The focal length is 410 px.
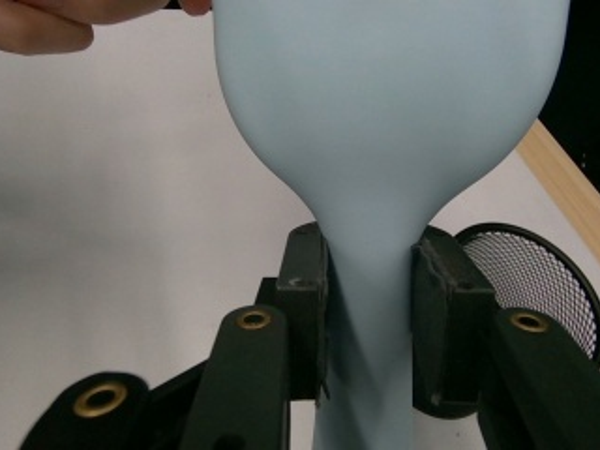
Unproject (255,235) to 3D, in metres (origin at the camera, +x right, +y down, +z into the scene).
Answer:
(-0.032, 0.008, 0.306)

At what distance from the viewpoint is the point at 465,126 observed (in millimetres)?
83

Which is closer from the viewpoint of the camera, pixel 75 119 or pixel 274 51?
pixel 274 51

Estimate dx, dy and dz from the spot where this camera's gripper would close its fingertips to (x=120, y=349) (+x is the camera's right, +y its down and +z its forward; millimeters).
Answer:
(-122, 68, 137)

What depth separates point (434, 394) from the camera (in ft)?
0.253

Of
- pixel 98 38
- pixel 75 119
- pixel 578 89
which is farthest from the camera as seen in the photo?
pixel 578 89

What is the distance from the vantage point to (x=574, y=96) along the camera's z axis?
118.6cm

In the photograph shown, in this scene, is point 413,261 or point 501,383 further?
point 413,261

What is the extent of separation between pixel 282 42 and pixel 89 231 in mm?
254

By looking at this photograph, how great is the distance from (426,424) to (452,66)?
23.6 cm

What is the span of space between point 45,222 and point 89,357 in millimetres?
102

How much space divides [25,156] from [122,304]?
145 millimetres

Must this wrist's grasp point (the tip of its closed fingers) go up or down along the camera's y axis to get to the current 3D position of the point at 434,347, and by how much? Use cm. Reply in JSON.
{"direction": "down", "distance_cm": 1.7}

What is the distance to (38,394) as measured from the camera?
9.05 inches

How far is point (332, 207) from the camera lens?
9.2 cm

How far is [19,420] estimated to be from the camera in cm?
22.2

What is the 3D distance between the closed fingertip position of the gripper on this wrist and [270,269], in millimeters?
185

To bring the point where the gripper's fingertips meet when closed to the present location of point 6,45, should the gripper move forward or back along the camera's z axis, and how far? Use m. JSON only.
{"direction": "forward", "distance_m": 0.029}

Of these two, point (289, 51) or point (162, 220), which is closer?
point (289, 51)

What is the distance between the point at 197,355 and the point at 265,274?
6.9 cm

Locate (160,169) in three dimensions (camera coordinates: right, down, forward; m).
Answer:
(-0.108, -0.043, 0.326)

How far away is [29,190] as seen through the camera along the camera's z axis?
298 millimetres

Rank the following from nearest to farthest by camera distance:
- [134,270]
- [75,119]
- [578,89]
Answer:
[134,270] < [75,119] < [578,89]

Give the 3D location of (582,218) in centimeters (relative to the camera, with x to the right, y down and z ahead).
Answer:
(27.3, -0.6, 37.6)

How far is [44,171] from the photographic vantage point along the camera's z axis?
1.011ft

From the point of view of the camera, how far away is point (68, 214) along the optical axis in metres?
0.292

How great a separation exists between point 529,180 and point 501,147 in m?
0.344
